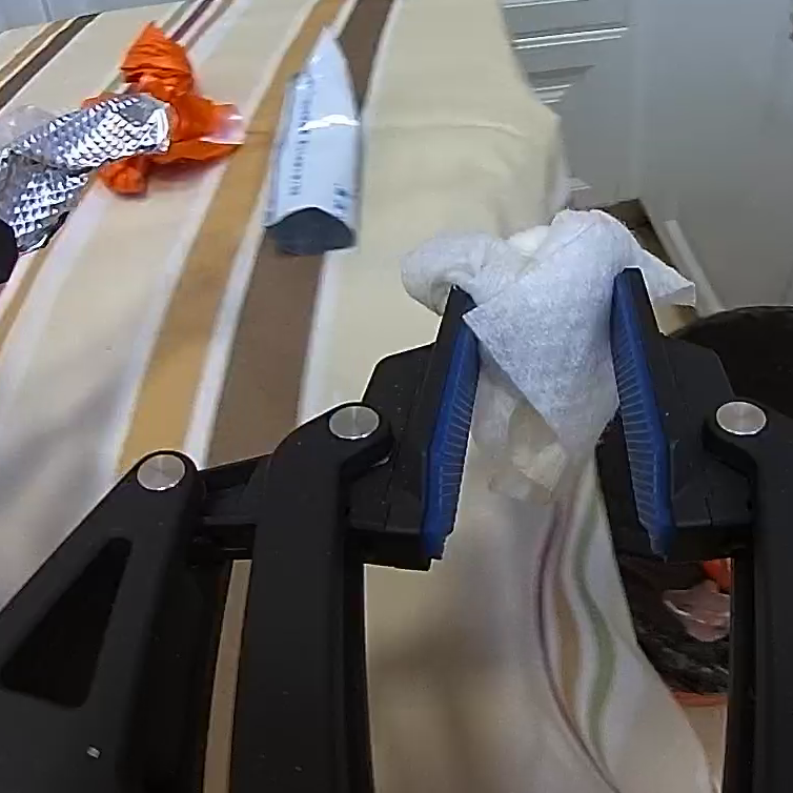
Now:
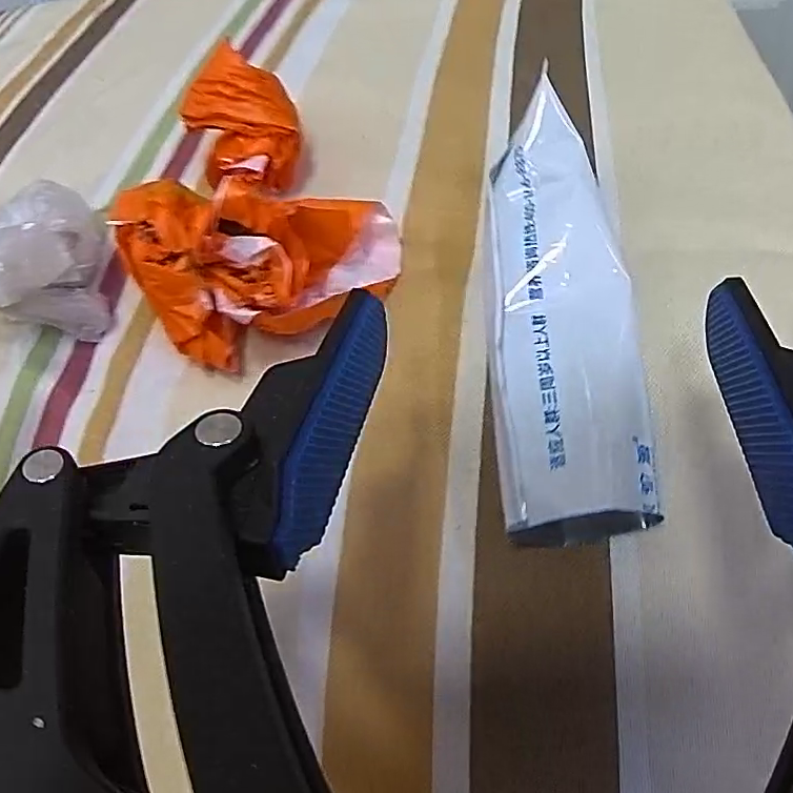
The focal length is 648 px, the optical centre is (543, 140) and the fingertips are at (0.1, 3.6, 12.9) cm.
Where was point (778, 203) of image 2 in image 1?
[480, 104]
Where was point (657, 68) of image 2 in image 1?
[428, 43]
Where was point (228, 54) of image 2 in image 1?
[154, 29]
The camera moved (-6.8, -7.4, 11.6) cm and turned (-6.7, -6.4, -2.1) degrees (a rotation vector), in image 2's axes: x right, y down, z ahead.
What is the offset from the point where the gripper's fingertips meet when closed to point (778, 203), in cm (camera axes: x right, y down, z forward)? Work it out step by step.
Match in image 1: (480, 104)
Lens distortion: small
With the camera's turn undone = (480, 104) rotated by (6.7, 6.4, 2.1) degrees = (555, 26)
Shift in x = 555 - 778 = -223 px
Pixels from centre = 555 - 543 = 12 px
Depth = (focal length * move right - pixels from centre * move ahead) / shift = (648 * (-6.8) - 12 * 11.6) / (-223) = (-4406.4 - 139.2) / (-223) = -4545.6 / (-223) = 20.4 cm
Right of the camera: about 7.8 cm
Down from the camera: about 2.1 cm
From the fingertips = (right, down, depth) - fingertips = (7.8, 2.1, 20.4) - (0.1, 3.6, 12.9) = (7.7, -1.5, 7.5) cm
If I closed now, would that point be between the fingertips? no
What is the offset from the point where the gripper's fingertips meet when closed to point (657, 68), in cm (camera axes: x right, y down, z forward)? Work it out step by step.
Match in image 1: (428, 43)
Lens distortion: small
With the camera's turn undone = (428, 43) rotated by (6.7, 6.4, 2.1) degrees = (505, -37)
Shift in x = 505 - 657 = -152 px
Pixels from centre = 505 - 543 = -38 px
Depth = (focal length * move right - pixels from centre * move ahead) / shift = (648 * (-6.8) - (-38) * 11.6) / (-152) = (-4406.4 - (-440.8)) / (-152) = -3965.6 / (-152) = 26.1 cm
Right of the camera = (x - centre x) * depth / focal length = (657 - 543) * 26.1 / 648 = 4.6 cm
Down from the camera = (y - centre y) * depth / focal length = (68 - 140) * 26.1 / 648 = -2.9 cm
From the fingertips = (right, down, depth) - fingertips = (4.6, -2.9, 26.1) - (0.1, 3.6, 12.9) = (4.5, -6.5, 13.2) cm
If I closed now, would that point be between the fingertips? no
